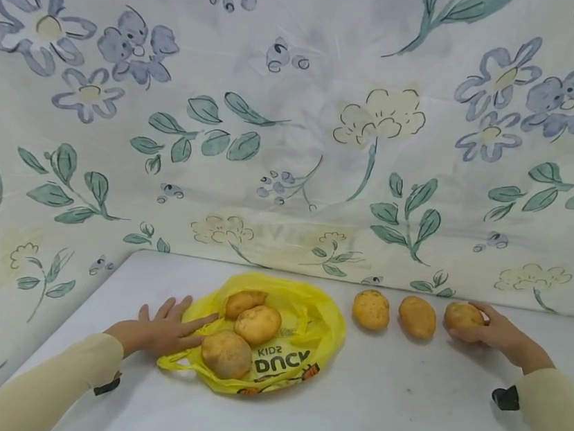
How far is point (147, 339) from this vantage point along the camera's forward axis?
1.619ft

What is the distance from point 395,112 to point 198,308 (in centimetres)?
50.6

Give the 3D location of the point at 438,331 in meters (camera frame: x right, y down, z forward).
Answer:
(0.293, 0.248, 0.622)

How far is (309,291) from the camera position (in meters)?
0.597

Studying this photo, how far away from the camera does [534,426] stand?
1.266 feet

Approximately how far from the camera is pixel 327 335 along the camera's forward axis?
0.531 metres

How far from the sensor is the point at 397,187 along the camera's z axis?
21.57 inches

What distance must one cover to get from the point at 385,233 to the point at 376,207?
0.075 metres

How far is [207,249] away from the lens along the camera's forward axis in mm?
731

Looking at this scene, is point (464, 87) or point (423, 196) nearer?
point (464, 87)

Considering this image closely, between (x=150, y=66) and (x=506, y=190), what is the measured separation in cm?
59.4

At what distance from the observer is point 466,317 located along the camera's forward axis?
0.585 m

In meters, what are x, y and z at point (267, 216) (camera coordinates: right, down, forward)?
(-0.037, 0.002, 0.649)

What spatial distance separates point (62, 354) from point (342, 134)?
479mm

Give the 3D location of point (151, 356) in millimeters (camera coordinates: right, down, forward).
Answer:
(-212, 245, 530)

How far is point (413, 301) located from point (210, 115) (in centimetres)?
51.7

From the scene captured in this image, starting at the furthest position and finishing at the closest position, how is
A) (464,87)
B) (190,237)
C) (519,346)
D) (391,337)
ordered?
(190,237) > (391,337) > (519,346) > (464,87)

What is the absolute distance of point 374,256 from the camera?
652 millimetres

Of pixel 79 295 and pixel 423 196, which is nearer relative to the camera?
pixel 423 196

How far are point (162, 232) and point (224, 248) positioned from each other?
13.8 cm

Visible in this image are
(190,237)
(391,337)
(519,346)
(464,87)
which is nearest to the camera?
(464,87)

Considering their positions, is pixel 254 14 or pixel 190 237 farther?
pixel 190 237

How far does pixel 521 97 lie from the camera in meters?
0.457
